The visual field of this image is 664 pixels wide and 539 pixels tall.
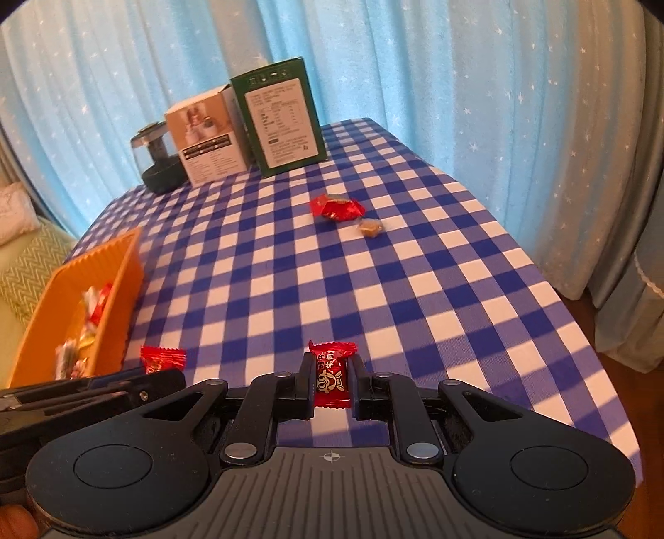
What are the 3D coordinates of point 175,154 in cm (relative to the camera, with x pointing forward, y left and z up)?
(62.0, 36.8, 31.4)

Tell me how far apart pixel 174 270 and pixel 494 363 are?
0.408 metres

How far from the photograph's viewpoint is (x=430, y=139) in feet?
2.559

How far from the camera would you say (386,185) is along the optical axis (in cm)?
43.8

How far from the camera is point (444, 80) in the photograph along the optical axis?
643 millimetres

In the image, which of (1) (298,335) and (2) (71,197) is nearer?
(1) (298,335)

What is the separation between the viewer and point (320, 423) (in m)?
0.223

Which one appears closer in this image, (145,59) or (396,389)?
(396,389)

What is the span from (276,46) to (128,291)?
0.711 m

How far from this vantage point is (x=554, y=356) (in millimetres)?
209

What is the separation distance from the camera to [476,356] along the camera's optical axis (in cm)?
23.2

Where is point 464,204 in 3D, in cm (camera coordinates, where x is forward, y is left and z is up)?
(37.8, -17.7, 11.1)

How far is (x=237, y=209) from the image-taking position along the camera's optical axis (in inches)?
18.84

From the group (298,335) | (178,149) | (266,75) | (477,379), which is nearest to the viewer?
(477,379)

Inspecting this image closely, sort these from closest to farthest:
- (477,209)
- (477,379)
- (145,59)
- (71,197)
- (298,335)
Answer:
(477,379) → (298,335) → (477,209) → (145,59) → (71,197)

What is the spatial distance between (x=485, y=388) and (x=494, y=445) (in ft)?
0.603

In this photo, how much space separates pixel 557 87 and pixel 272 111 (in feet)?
2.695

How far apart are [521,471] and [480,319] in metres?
0.232

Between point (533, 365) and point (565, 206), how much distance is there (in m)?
1.013

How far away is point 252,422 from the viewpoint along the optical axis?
0.222 feet

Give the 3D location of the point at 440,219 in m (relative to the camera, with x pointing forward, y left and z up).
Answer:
(0.364, -0.136, 0.085)

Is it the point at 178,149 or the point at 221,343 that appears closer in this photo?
the point at 221,343

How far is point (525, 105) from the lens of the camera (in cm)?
63.3
